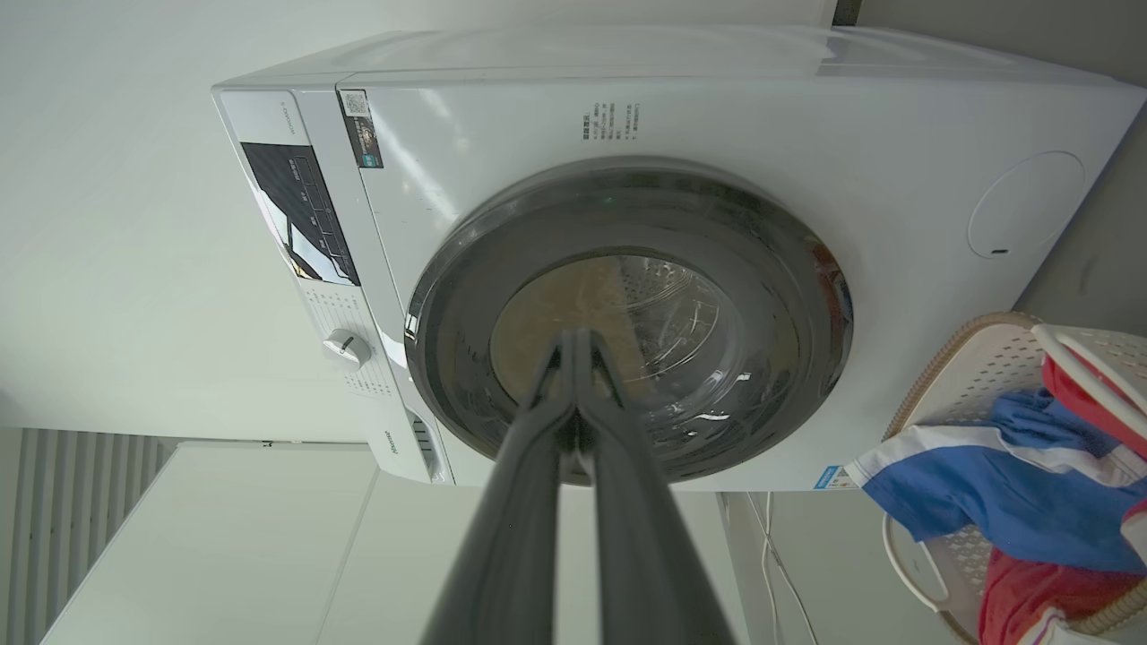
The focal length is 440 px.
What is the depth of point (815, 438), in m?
0.627
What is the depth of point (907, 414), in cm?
50.0
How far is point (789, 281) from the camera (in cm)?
41.2
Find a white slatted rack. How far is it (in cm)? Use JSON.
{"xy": [90, 471], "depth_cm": 165.0}
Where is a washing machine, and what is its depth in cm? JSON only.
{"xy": [758, 198], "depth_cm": 35.9}
